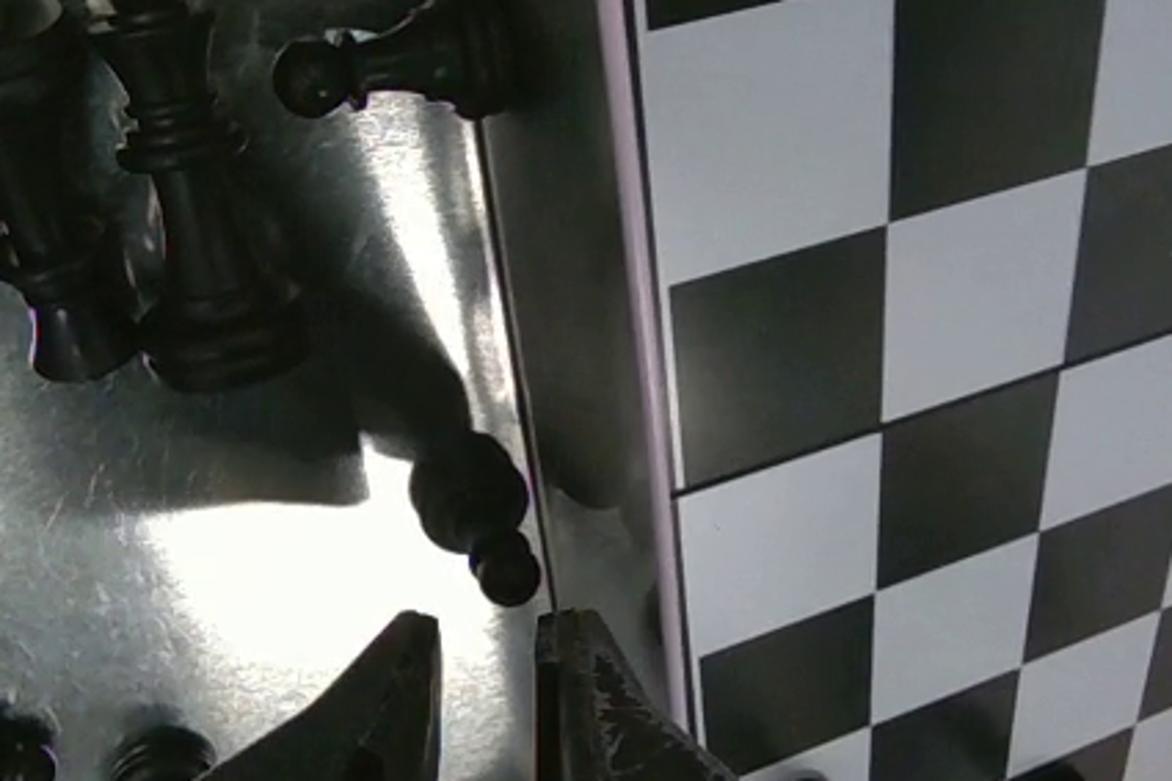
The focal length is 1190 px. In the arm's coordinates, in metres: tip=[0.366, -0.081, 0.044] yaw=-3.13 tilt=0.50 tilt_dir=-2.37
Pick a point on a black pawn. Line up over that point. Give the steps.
Black pawn: at (448, 53)
Where the gripper would land: (464, 565)
Error right in the picture ≈ -0.001 m
Error up in the picture ≈ 0.069 m
Picture right, in the arm's axes = (cos(yaw), sin(yaw)) = (cos(-3.13), sin(-3.13)) = (-1.000, -0.012)
Picture up, in the arm's axes = (-sin(yaw), cos(yaw)) = (0.012, -1.000)
Move = error right · picture right + error up · picture up = -0.001 · (-1.000, -0.012) + 0.069 · (0.012, -1.000) = (0.002, -0.069) m
Target = tip + move = (0.366, -0.081) + (0.002, -0.069) = (0.368, -0.150) m
Distance to move = √(0.002² + (-0.069)²) = 0.069 m
Lined up before the move (within 0.02 m)? 0.069 ≥ 0.02, so no
